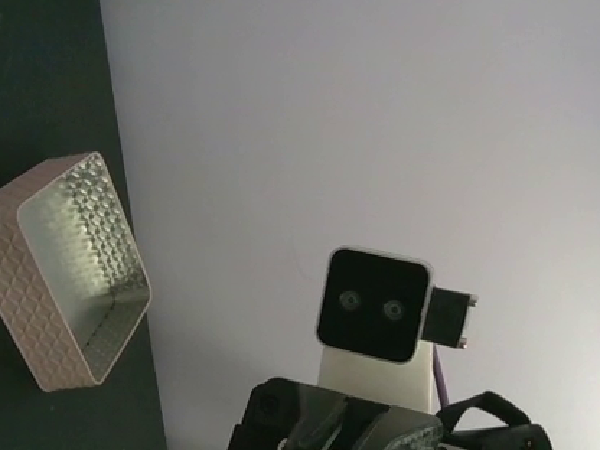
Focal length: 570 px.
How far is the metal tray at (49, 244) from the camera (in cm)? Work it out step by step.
Physical span ~ 18.6 cm
Edge pixels: (20, 177), (113, 363)
Apparent span = sqrt((113 - 20)**2 + (363 - 177)**2) = 208 px
Distance = focal length * physical span / apparent span = 570 * 18.6 / 208 = 51.0 cm
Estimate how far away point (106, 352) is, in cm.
55.5
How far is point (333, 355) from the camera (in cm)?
24.3
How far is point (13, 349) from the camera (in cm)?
46.8
